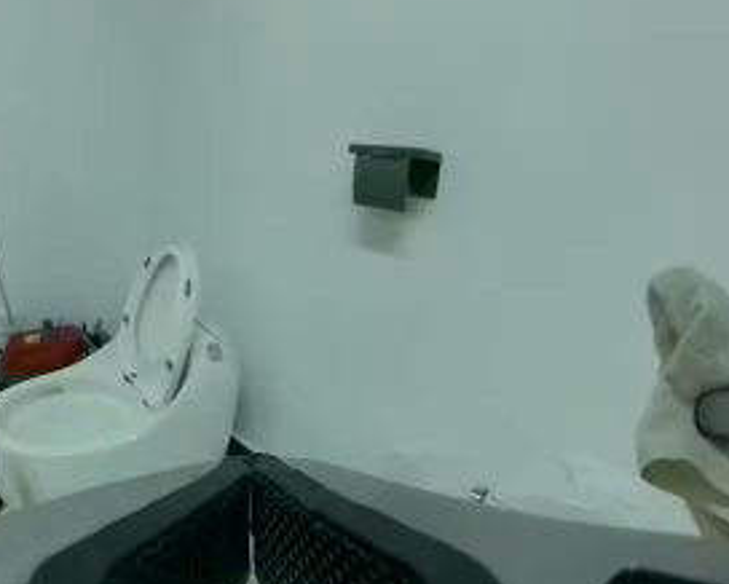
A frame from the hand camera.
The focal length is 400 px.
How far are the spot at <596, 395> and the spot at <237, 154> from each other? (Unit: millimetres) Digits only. 1112
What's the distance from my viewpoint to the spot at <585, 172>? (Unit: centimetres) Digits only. 74.3
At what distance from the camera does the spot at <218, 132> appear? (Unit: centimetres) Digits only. 118.4
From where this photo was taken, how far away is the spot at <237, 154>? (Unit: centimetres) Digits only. 115.8
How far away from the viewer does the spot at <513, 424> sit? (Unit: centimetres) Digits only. 88.5
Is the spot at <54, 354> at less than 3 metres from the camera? yes
